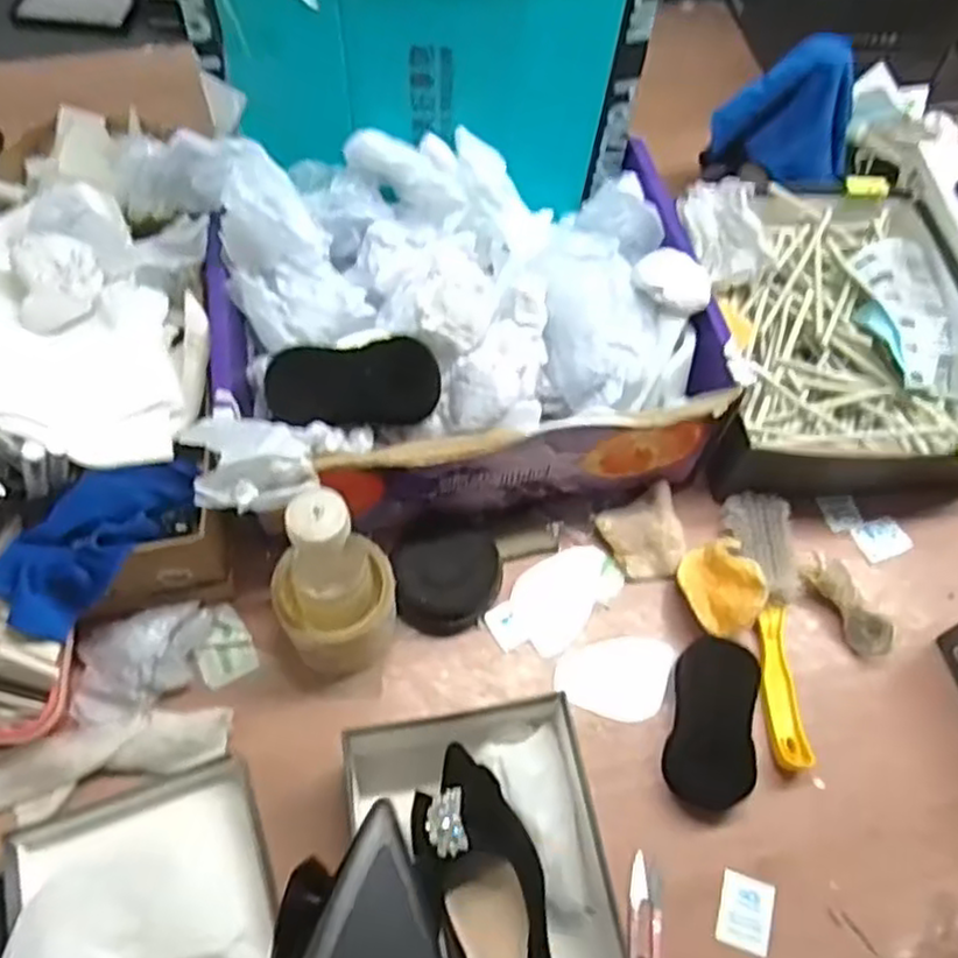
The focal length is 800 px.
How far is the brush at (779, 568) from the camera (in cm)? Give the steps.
Edges: (752, 494), (789, 776)
Real size across the line of sight ≈ 23.5 cm
Apparent size = √((789 - 752)² + (776 - 494)²) = 284 px
Depth = focal length · real size / apparent size = 800 · 23.5 / 284 = 66.2 cm
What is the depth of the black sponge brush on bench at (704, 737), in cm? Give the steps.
Edges: (714, 636), (707, 816)
Real size across the line of sight ≈ 13.9 cm
Apparent size = √((714 - 707)² + (816 - 636)²) = 180 px
Depth = focal length · real size / apparent size = 800 · 13.9 / 180 = 61.8 cm
